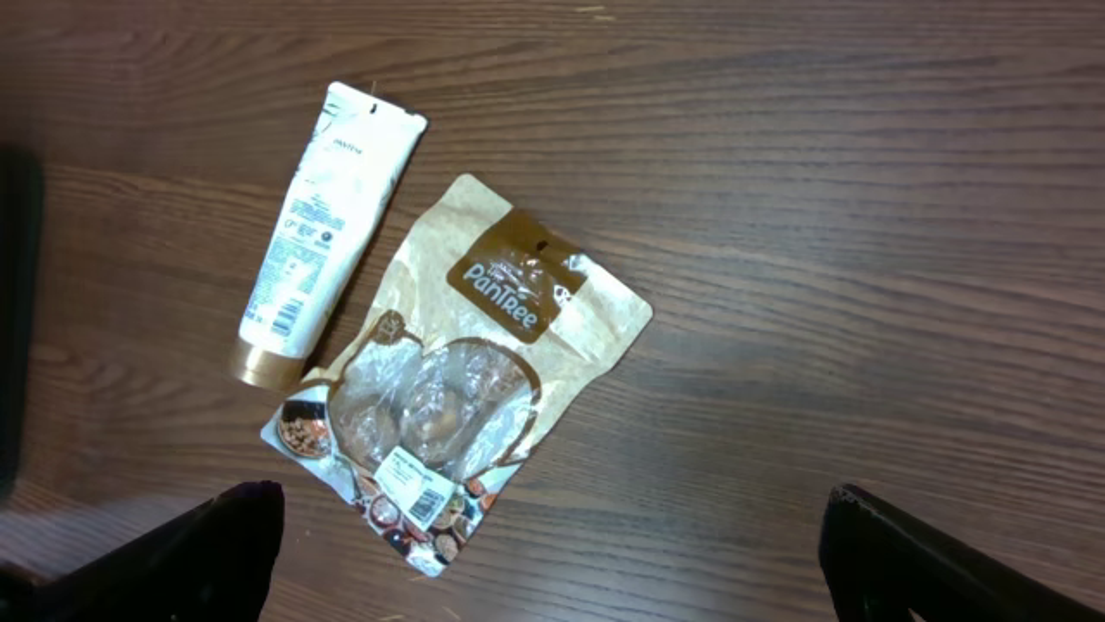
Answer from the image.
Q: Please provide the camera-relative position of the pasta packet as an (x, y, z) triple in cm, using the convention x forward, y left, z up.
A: (34.8, 2.6, -0.8)
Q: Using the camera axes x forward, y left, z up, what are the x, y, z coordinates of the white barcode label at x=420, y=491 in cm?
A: (36.5, 8.3, -12.0)
